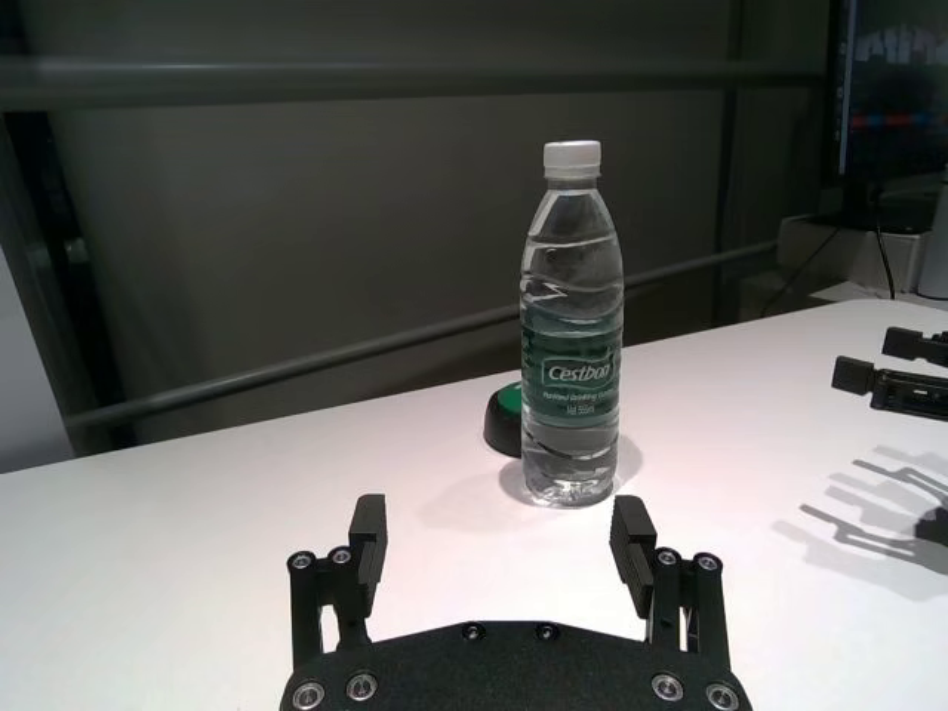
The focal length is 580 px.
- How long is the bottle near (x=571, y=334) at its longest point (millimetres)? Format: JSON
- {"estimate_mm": 225}
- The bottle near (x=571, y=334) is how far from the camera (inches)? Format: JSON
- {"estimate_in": 13}
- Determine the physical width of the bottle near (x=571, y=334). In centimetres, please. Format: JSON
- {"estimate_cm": 6}
